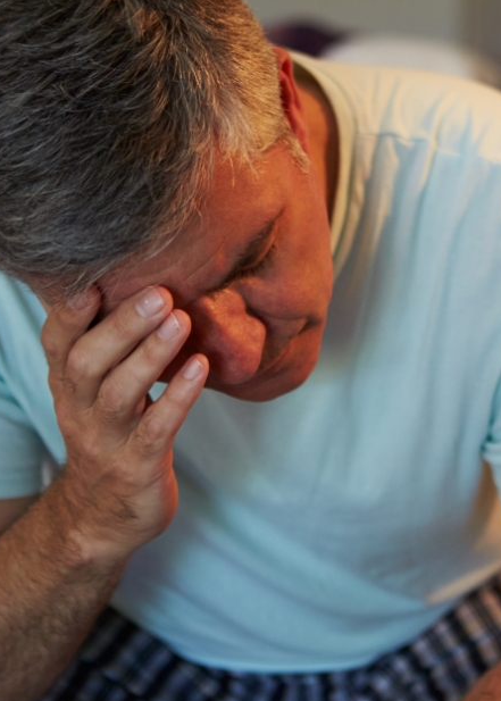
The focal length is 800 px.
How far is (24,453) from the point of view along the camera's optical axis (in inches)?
41.0

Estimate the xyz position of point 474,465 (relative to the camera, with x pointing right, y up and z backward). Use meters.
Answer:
(0.29, -0.15, -1.05)

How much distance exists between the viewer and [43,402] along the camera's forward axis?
3.36ft

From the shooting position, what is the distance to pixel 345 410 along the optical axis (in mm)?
1016

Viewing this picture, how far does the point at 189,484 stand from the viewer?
1083mm

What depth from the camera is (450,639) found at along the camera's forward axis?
1.20m

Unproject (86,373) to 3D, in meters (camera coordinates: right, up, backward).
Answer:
(-0.16, -0.02, -0.77)

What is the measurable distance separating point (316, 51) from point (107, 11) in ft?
5.75

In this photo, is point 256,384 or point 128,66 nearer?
point 128,66

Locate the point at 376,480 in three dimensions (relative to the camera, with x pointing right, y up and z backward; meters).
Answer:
(0.16, -0.17, -1.03)

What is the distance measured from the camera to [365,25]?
122 inches

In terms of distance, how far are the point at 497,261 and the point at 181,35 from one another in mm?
477

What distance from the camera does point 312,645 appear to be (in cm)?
118

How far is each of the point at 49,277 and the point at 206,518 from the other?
511 millimetres

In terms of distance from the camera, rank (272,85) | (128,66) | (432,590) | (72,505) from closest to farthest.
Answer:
(128,66), (272,85), (72,505), (432,590)

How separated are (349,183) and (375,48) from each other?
1.13 meters

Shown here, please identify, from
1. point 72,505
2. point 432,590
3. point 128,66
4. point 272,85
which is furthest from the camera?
point 432,590

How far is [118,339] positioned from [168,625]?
64 cm

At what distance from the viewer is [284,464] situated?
1035 millimetres

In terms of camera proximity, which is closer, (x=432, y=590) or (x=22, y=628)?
(x=22, y=628)

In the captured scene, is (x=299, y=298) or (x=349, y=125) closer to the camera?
(x=299, y=298)

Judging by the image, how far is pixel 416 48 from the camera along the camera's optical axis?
1978 mm

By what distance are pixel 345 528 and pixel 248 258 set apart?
0.48m
